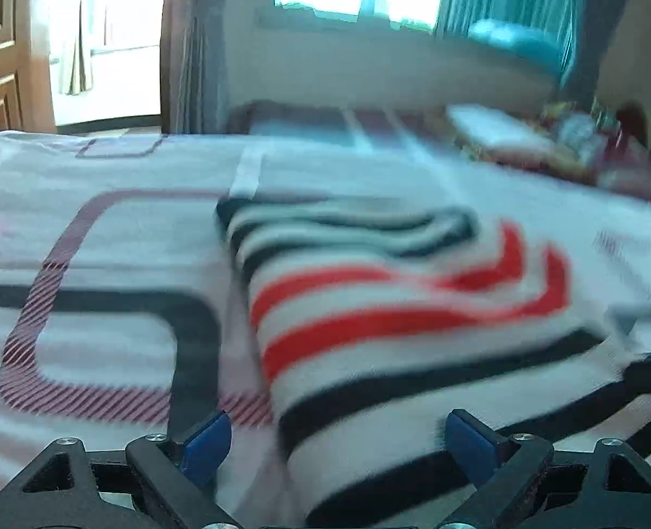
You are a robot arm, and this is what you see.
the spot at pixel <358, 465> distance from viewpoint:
0.133 meters
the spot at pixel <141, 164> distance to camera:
0.405 meters
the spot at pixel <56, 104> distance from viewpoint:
2.733 meters
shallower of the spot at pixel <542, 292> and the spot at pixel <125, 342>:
The spot at pixel <125, 342>
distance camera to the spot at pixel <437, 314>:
0.203 meters
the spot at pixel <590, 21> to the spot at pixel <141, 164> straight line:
2.277 meters
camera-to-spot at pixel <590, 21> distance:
1.513 meters
